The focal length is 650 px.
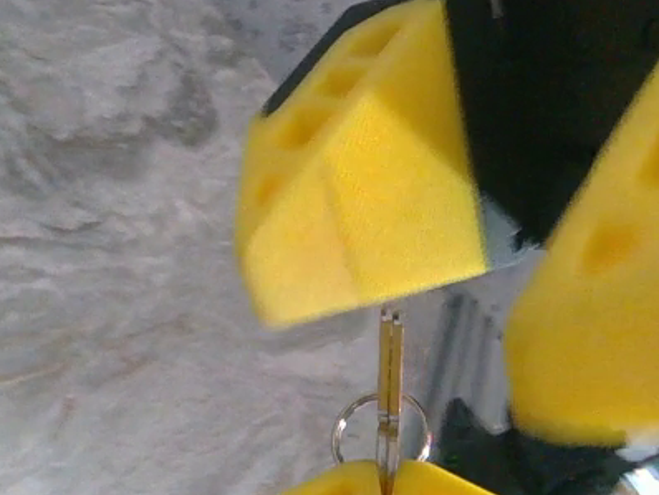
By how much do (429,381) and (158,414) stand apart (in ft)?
1.02

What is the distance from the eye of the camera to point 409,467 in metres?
0.09

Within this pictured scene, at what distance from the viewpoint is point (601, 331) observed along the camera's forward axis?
0.06m

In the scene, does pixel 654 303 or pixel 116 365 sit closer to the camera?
pixel 654 303

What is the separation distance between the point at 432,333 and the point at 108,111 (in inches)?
14.87

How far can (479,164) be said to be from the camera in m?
0.13

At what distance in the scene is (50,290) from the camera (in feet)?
1.15

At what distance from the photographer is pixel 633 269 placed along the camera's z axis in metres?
0.06

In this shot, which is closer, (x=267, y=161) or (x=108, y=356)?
(x=267, y=161)

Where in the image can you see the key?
[389,353]

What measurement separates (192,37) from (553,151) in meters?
0.55

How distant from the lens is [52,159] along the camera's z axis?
0.40 metres

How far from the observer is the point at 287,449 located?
41.5 cm

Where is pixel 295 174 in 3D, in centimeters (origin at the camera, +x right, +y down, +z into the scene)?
(-0.5, -1.1, 10.1)

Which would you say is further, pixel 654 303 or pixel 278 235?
pixel 278 235

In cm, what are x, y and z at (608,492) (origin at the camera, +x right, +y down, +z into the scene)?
(20.1, 17.7, 45.0)

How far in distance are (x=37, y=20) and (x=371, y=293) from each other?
44.3cm

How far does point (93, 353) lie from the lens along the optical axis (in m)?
0.35
